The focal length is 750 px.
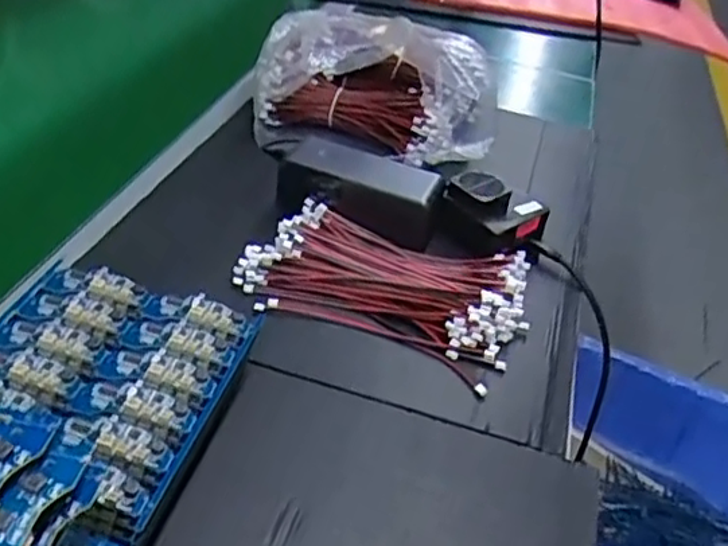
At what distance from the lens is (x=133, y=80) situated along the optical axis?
4.517 ft

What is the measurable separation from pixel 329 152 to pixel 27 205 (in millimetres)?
1055

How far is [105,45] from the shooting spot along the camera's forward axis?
1.31 m

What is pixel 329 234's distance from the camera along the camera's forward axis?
0.57m

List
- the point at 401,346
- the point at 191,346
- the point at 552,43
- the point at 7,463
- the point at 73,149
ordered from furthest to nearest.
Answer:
the point at 73,149 > the point at 552,43 > the point at 401,346 > the point at 191,346 > the point at 7,463

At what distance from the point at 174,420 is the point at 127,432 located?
24mm

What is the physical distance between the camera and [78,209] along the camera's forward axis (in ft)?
4.91

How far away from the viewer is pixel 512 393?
493 millimetres

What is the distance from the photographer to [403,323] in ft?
1.75

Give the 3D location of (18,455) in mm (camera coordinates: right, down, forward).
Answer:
(-118, 62, 257)

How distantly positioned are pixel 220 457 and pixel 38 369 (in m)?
0.11

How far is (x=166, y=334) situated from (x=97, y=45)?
1035 millimetres

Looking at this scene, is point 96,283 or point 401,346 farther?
point 401,346

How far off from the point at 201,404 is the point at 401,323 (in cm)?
17.6

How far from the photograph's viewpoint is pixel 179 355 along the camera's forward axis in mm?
425

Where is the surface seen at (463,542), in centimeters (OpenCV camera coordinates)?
(5.6, 15.1, 42.1)

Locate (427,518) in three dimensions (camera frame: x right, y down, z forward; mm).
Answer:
(36, 141, 430)

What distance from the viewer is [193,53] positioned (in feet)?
4.75

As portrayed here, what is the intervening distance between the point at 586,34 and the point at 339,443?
846 mm

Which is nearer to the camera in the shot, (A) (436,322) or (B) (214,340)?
(B) (214,340)

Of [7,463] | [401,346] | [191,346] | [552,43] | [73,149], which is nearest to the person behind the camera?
[7,463]

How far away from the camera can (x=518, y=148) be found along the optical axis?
87.0 cm

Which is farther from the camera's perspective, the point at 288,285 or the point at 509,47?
the point at 509,47
